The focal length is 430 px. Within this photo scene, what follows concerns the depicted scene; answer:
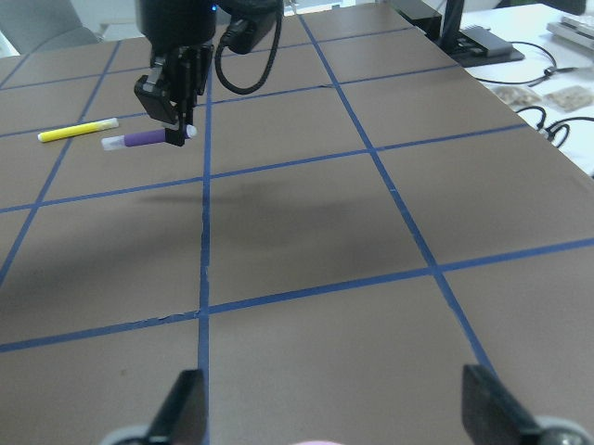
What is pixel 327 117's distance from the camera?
71.5cm

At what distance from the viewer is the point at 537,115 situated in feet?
2.50

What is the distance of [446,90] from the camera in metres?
0.74

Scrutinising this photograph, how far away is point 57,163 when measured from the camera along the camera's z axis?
68.7 centimetres

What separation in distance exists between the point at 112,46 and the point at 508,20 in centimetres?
105.6

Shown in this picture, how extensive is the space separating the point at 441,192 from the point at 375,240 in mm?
121

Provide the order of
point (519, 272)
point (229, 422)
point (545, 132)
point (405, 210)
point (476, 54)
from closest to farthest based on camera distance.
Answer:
1. point (229, 422)
2. point (519, 272)
3. point (405, 210)
4. point (545, 132)
5. point (476, 54)

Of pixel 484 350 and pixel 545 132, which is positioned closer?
pixel 484 350

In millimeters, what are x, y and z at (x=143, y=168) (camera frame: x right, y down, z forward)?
(-234, -82, 650)

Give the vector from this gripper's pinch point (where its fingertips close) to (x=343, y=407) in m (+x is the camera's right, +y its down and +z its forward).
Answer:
(0.024, 0.092, 0.188)

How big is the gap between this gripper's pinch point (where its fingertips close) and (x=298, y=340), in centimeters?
24.4

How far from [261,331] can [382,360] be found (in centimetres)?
11.5

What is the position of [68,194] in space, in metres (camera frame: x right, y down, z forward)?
(-0.330, -0.041, 0.618)

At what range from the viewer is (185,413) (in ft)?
0.40

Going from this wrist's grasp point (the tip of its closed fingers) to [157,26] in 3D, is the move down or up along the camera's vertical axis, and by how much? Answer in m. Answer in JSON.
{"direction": "up", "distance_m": 0.239}

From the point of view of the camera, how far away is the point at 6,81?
1.00 m

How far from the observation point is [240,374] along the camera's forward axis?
1.244ft

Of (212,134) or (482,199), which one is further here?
(212,134)

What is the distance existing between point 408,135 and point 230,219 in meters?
0.30

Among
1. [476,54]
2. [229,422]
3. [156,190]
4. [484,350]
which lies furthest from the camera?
[476,54]

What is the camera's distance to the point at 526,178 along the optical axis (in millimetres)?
545

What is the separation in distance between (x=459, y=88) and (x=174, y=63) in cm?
52.2

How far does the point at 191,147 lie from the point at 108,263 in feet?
0.82

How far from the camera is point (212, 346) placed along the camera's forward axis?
0.40 m

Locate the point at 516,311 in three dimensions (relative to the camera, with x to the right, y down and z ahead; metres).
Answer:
(0.201, 0.083, 0.399)

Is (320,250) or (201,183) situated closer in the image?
(320,250)

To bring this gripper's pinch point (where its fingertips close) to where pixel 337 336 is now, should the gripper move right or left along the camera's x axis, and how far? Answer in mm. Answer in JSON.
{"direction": "right", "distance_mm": 24}
